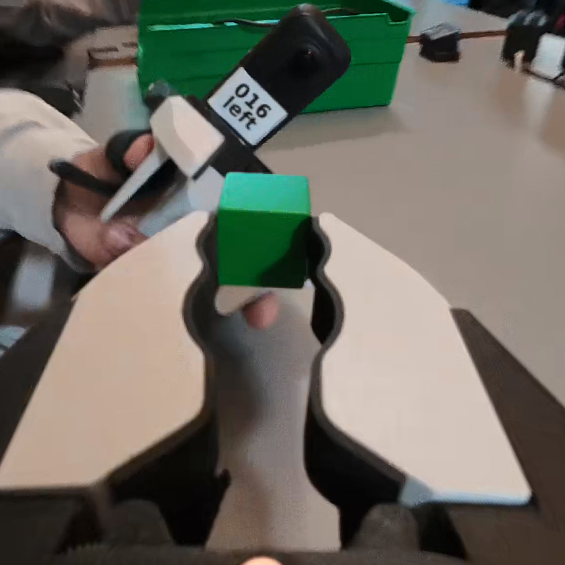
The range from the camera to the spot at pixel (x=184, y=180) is 210 mm.
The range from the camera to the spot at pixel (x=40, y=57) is 903 mm.
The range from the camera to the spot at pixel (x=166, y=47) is 462 mm.
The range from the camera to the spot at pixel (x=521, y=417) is 77 mm.
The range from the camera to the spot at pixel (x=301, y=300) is 306 mm.
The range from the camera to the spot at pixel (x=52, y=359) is 82 mm.
